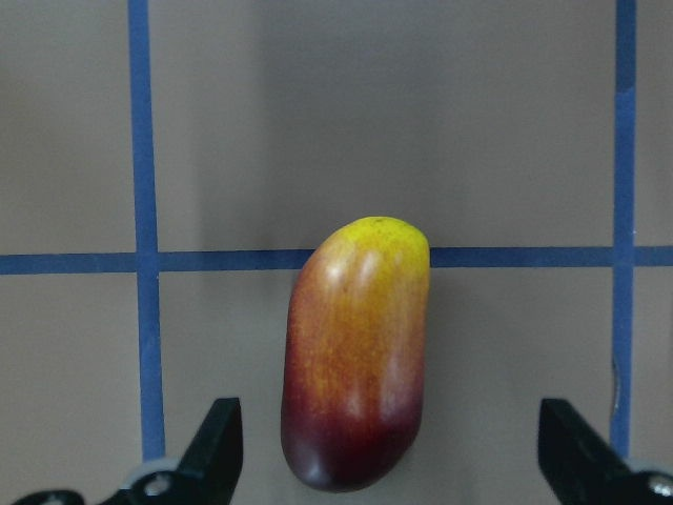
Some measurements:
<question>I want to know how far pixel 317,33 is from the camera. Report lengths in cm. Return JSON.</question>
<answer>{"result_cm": 24.2}</answer>
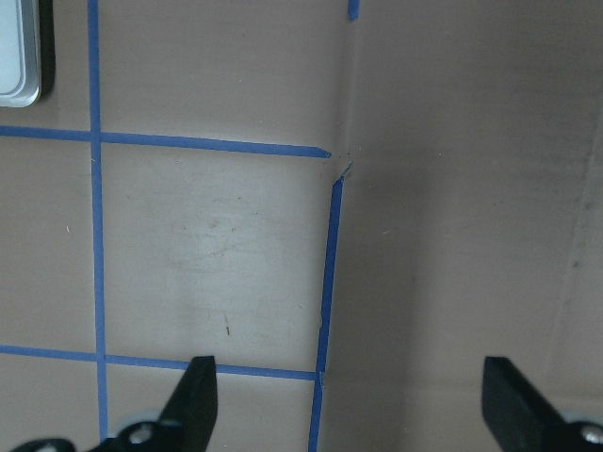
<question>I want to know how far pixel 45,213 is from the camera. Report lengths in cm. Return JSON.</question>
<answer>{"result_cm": 44.4}</answer>
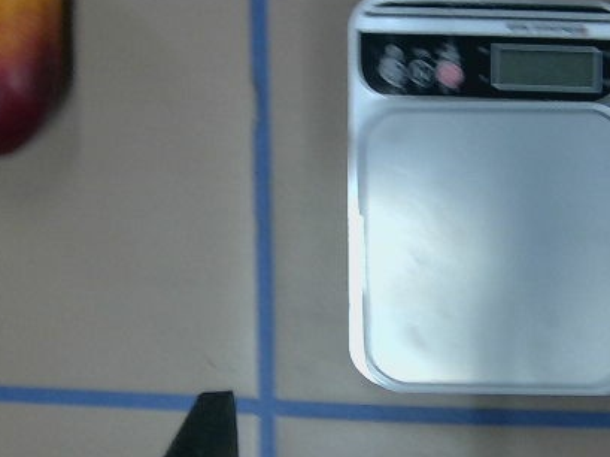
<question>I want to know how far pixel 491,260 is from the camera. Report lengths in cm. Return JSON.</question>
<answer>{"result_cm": 36.8}</answer>
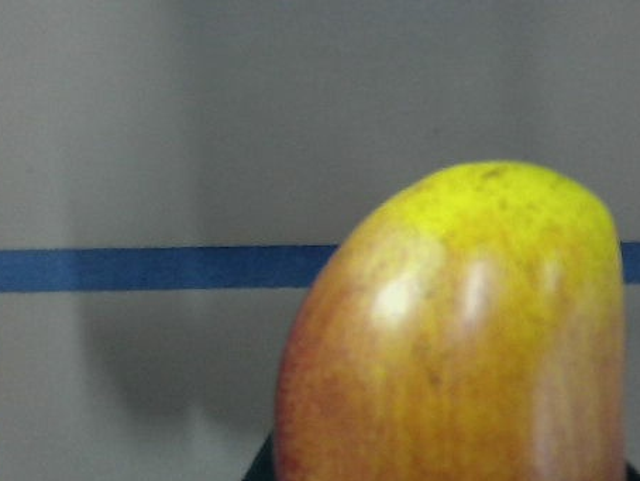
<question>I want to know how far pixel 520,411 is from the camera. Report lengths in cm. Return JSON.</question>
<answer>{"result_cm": 11.0}</answer>
